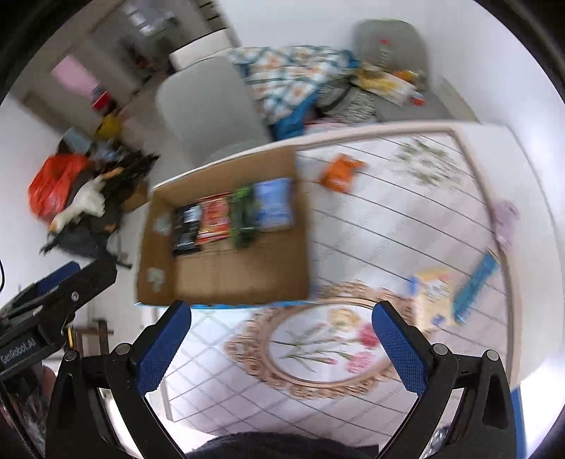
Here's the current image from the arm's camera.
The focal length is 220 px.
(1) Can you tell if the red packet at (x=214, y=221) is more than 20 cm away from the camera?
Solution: Yep
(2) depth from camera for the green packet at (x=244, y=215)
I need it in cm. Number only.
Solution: 40.1
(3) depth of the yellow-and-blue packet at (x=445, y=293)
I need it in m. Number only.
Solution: 0.270
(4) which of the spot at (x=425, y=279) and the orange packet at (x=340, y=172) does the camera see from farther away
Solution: orange packet at (x=340, y=172)
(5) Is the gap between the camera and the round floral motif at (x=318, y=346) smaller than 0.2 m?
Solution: Nope
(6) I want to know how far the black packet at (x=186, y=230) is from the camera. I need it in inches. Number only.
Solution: 17.9
